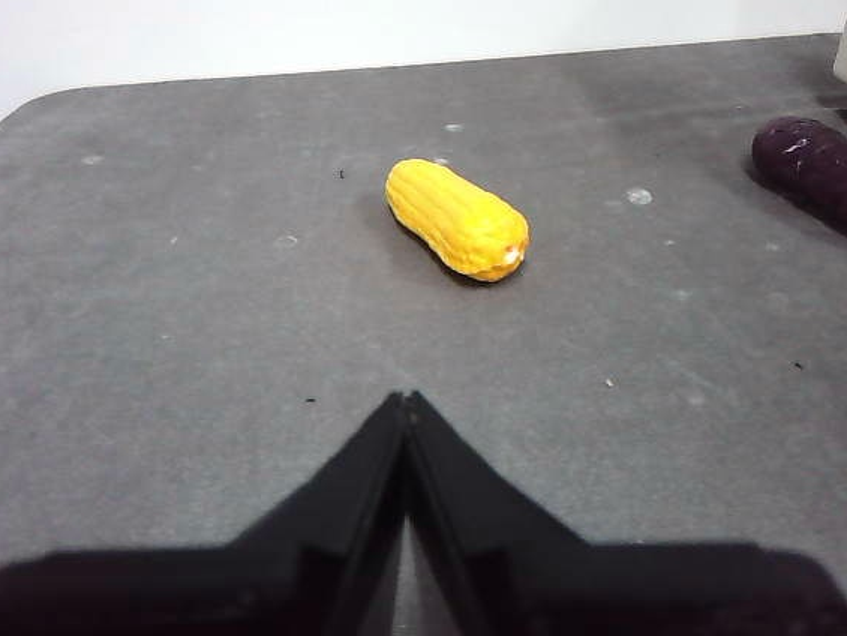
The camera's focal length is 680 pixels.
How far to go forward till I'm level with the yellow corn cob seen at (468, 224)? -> 0.243m
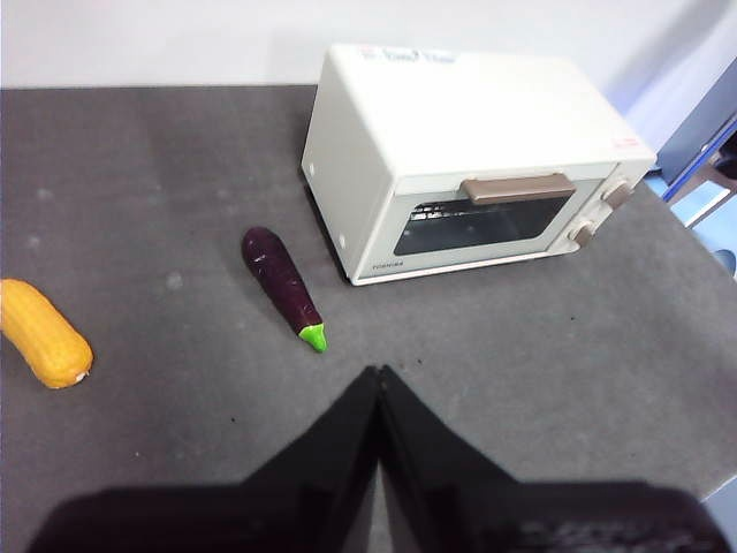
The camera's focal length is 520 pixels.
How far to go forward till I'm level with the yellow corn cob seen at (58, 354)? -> 0.296m
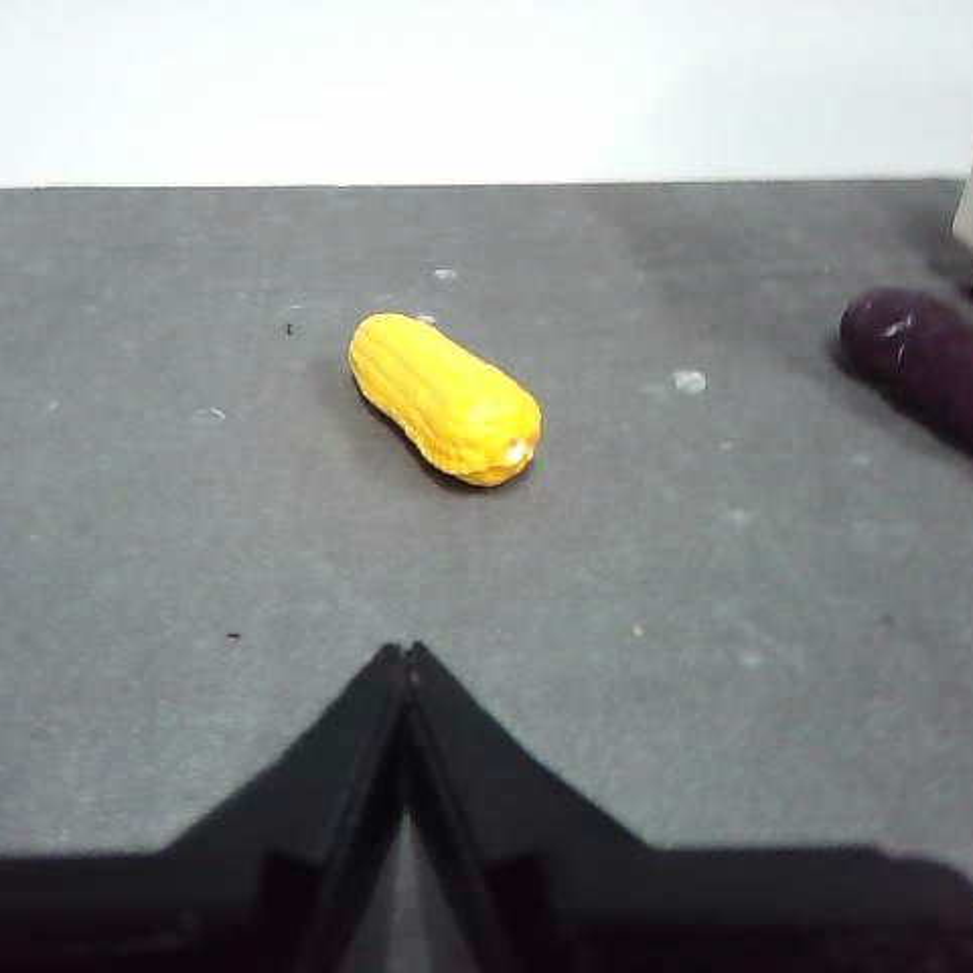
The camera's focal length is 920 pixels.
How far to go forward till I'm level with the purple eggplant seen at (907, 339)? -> 0.313m
